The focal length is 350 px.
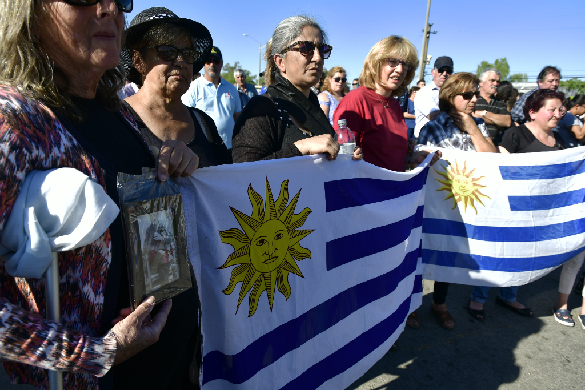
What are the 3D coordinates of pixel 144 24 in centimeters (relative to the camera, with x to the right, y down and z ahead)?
(-71, -82, 166)

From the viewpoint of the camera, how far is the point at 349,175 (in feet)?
6.58

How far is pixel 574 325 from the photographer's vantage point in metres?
3.44

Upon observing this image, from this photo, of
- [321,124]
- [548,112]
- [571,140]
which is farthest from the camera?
[571,140]

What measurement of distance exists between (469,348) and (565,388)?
656 millimetres

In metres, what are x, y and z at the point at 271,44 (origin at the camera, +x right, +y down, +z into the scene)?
(-0.14, -0.95, 2.19)

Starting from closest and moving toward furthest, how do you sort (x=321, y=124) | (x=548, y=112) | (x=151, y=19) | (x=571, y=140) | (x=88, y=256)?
(x=88, y=256)
(x=151, y=19)
(x=321, y=124)
(x=548, y=112)
(x=571, y=140)

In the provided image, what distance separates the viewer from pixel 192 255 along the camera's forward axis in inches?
50.9

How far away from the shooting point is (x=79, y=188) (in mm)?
750

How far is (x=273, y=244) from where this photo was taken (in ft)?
5.15

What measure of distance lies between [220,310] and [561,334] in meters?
3.51

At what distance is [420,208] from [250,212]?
180 centimetres

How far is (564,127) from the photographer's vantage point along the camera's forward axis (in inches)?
201

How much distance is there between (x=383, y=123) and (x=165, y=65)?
159 centimetres

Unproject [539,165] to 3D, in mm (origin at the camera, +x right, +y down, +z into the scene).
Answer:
(2109, -249, 2953)

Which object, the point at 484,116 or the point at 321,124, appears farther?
the point at 484,116

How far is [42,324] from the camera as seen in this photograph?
0.76 meters

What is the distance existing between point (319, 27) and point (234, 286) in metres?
1.62

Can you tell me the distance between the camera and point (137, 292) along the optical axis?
3.05 feet

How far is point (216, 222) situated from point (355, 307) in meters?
1.11

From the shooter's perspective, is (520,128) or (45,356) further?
(520,128)

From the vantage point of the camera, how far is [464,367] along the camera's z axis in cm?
273

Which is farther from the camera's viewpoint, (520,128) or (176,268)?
(520,128)
